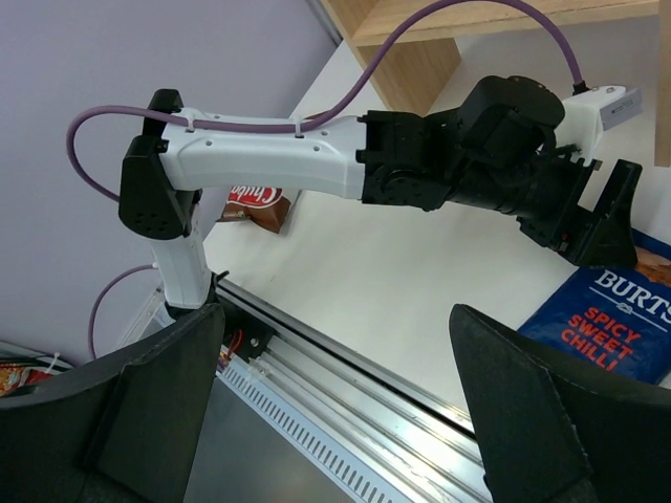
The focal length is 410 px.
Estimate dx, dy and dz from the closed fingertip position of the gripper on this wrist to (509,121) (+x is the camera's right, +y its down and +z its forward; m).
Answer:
(0.130, -0.122, 0.160)

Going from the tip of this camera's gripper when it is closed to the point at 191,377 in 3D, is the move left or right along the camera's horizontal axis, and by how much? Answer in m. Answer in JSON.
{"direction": "left", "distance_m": 0.040}

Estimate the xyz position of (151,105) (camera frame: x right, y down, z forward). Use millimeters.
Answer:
(-172, -138, 373)

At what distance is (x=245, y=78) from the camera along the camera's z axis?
963mm

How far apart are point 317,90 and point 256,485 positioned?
0.855 meters

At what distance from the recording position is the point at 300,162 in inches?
14.19

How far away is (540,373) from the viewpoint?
0.268 feet

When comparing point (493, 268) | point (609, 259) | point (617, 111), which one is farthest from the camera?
point (493, 268)

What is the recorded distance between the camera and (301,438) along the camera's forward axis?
55.5 centimetres

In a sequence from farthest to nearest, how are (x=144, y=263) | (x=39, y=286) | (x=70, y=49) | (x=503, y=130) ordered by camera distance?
1. (x=144, y=263)
2. (x=39, y=286)
3. (x=70, y=49)
4. (x=503, y=130)

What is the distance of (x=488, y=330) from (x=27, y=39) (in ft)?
2.895

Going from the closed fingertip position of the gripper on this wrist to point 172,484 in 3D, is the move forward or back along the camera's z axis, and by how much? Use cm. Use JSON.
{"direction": "back", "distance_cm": 4.6}

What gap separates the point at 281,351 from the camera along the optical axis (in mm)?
652

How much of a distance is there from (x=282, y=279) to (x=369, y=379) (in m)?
0.267

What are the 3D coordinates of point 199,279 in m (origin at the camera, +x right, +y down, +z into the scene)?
(-0.192, 0.032, 0.562)

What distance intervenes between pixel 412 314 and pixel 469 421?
15.5 centimetres

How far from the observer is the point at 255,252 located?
0.817 m

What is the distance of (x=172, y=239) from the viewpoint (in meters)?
0.465

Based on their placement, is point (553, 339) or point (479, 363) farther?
point (553, 339)

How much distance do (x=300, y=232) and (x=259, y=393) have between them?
0.297 meters

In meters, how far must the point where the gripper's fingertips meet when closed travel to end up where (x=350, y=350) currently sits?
0.451

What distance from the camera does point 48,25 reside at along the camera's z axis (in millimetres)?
690

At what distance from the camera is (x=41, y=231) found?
2.480 feet

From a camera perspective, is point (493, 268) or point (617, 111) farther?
point (493, 268)

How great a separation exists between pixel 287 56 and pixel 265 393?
2.678 ft

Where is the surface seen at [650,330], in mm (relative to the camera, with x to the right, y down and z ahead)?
(296, 71, 386)

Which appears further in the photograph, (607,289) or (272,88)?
(272,88)
